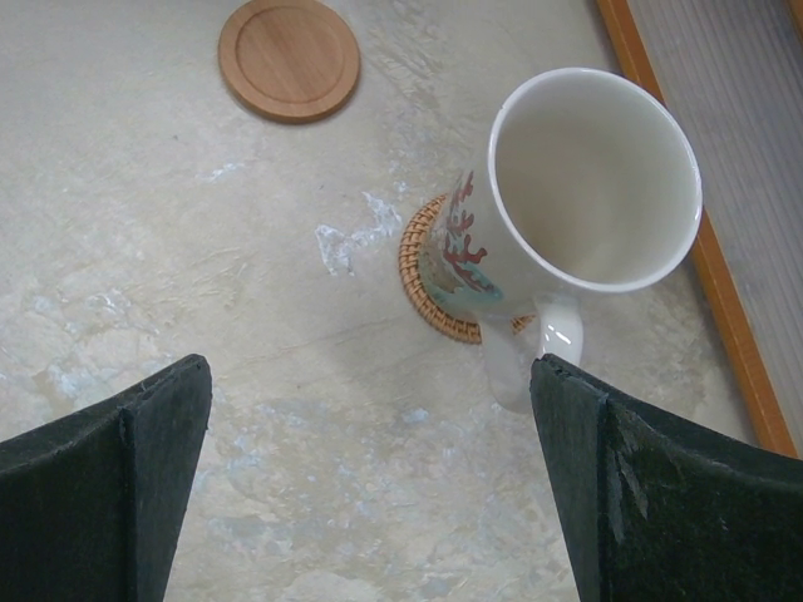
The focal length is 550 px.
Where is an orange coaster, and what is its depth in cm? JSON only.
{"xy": [286, 40], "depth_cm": 34.9}
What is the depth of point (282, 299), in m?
0.32
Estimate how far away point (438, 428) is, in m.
0.33
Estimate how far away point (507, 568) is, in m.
0.32
